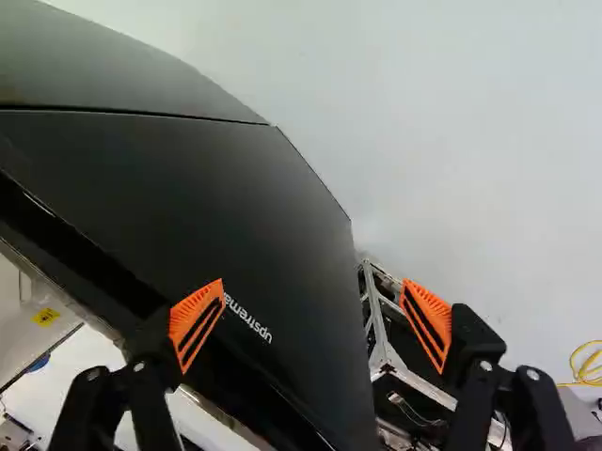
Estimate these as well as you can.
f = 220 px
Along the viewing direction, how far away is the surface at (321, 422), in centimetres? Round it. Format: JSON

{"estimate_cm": 20}

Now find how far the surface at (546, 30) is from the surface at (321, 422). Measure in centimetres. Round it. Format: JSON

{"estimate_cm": 109}

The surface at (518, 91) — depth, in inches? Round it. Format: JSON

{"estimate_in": 27}

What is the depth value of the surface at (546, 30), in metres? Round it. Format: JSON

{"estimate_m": 0.60}

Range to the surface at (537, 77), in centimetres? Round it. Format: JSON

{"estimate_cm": 65}

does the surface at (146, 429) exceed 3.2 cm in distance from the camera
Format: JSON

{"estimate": true}

